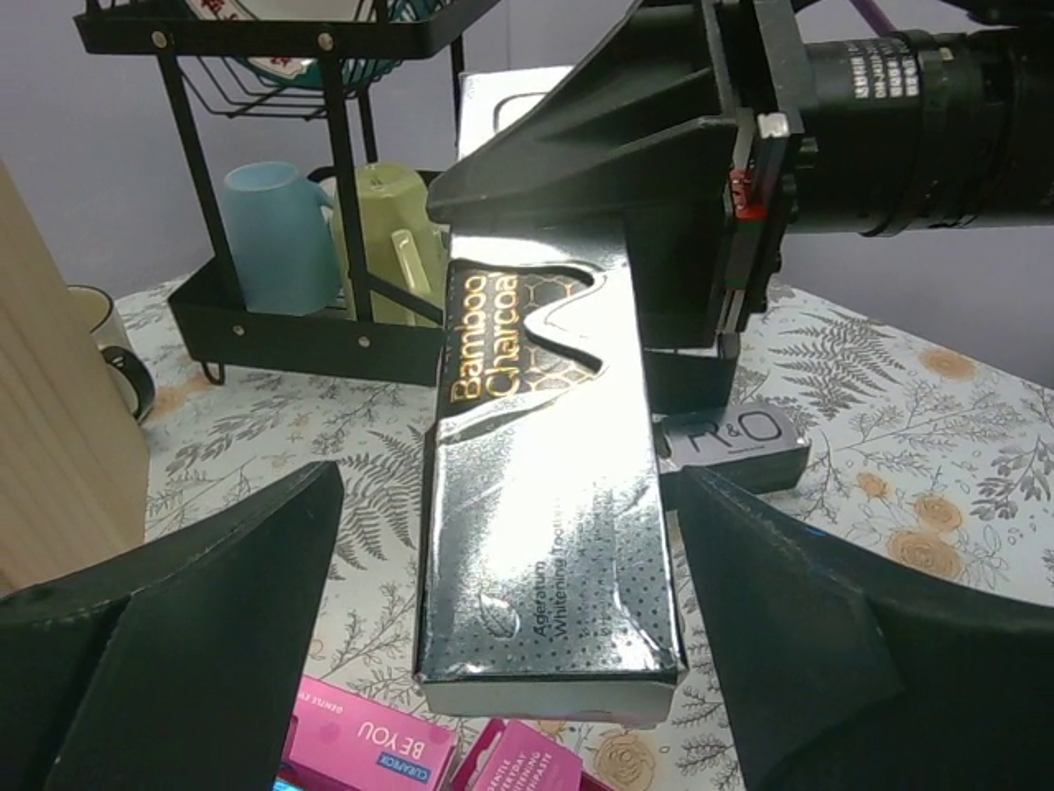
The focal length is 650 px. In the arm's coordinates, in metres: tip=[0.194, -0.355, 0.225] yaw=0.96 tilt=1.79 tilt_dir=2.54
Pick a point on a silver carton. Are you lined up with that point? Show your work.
Silver carton: pixel (547, 618)
Going straight down, the gripper lands at: (508, 479)
Gap right in the image ≈ 0.008 m
Gap up in the image ≈ -0.039 m
Image right, in the arm's axes = (cos(yaw), sin(yaw)) = (cos(0.96), sin(0.96)) = (0.574, 0.819)
Image up, in the arm's axes = (-sin(yaw), cos(yaw)) = (-0.819, 0.574)
Move = gap right × image right + gap up × image up = 0.008 × (0.574, 0.819) + (-0.039) × (-0.819, 0.574) = (0.037, -0.016) m
Target = tip + move = (0.194, -0.355) + (0.037, -0.016) = (0.231, -0.371) m
Distance to move = √(0.037² + (-0.016)²) = 0.040 m
Lined up (within 0.02 m)? 0.040 ≥ 0.02, so no
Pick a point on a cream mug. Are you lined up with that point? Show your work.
Cream mug: pixel (140, 402)
Going straight down, the gripper lands at: (508, 479)
Gap right in the image ≈ -0.242 m
Gap up in the image ≈ 0.224 m
Image right, in the arm's axes = (cos(yaw), sin(yaw)) = (cos(0.96), sin(0.96)) = (0.574, 0.819)
Image up, in the arm's axes = (-sin(yaw), cos(yaw)) = (-0.819, 0.574)
Move = gap right × image right + gap up × image up = -0.242 × (0.574, 0.819) + 0.224 × (-0.819, 0.574) = (-0.322, -0.070) m
Target = tip + move = (0.194, -0.355) + (-0.322, -0.070) = (-0.128, -0.425) m
Distance to move = √((-0.322)² + (-0.070)²) = 0.330 m
Lined up (within 0.02 m)? 0.330 ≥ 0.02, so no
